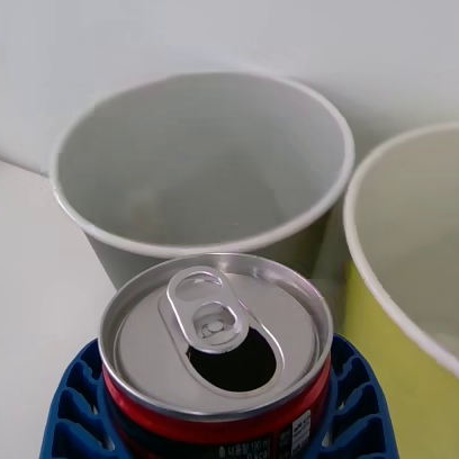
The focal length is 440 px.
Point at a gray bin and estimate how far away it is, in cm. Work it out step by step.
Pixel: (107, 250)
Edges: (52, 186), (351, 168)
Size in the image = √((351 − 52)² + (186 − 168)²) = 300 px
Real size ≈ 18.8 cm
Depth = focal length × real size / size in the image = 440 × 18.8 / 300 = 27.6 cm
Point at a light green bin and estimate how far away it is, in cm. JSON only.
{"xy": [402, 358], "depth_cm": 21.5}
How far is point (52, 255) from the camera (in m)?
0.54
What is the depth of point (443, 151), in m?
0.30
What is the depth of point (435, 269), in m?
0.36
